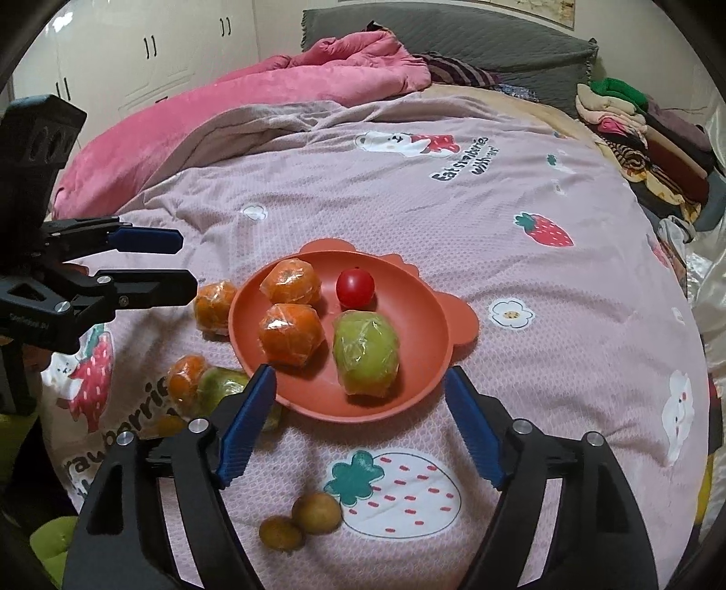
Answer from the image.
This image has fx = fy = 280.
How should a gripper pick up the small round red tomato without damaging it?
Gently, with a light grip

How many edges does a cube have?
A cube has twelve edges.

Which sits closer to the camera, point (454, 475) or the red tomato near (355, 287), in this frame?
That would be point (454, 475).

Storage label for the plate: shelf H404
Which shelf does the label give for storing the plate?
The label gives shelf H404.

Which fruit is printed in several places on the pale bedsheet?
Strawberry

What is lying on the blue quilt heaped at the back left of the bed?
The quilt heaped at the back left is pink, not blue.

